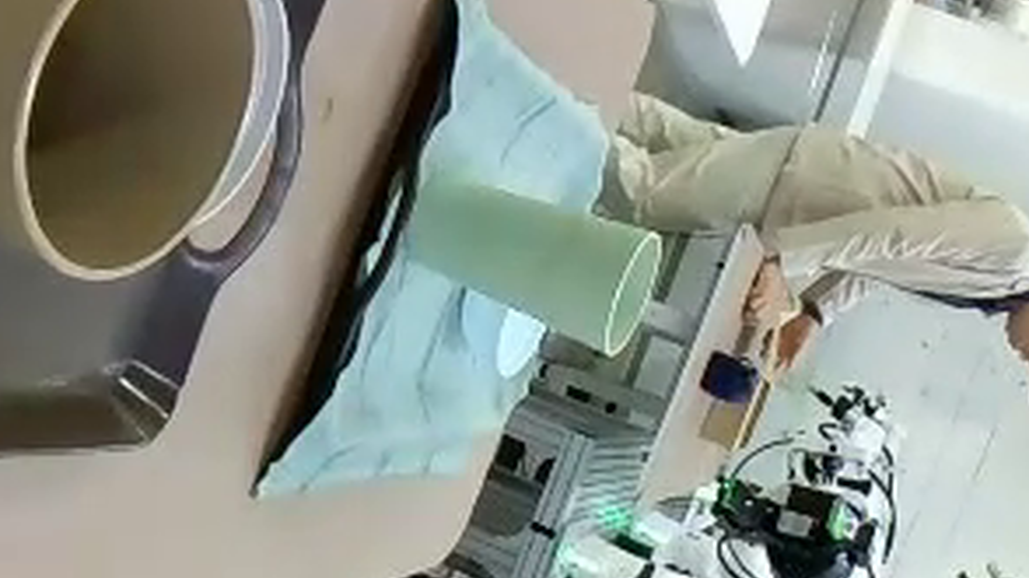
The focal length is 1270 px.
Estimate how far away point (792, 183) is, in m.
2.696
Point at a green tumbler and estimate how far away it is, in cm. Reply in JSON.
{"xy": [561, 264], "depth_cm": 81.2}
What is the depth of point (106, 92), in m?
0.335
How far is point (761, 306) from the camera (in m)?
2.978
